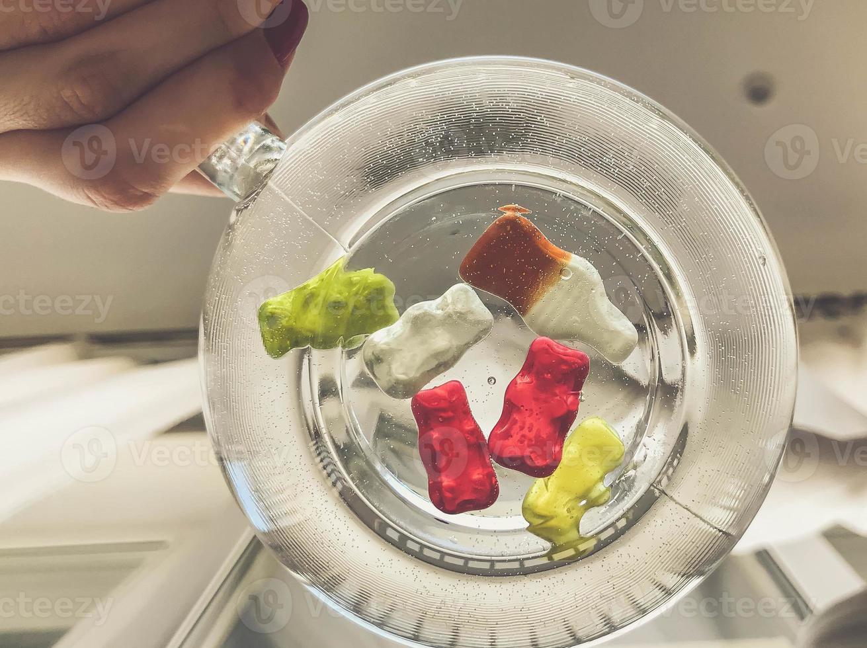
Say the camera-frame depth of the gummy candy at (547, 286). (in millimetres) 133mm
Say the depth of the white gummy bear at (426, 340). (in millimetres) 133mm
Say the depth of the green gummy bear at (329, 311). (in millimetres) 131mm
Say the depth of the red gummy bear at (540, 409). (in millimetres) 133mm
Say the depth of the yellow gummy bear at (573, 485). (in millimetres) 135mm
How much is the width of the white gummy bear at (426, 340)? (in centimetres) 1.1cm
